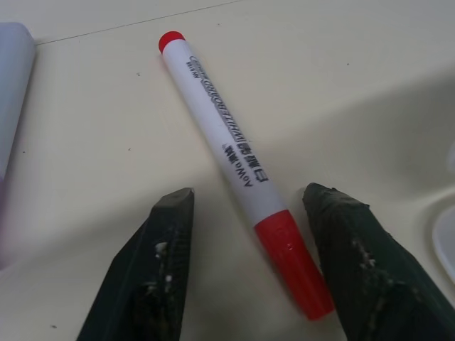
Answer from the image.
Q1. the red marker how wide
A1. 13 mm.

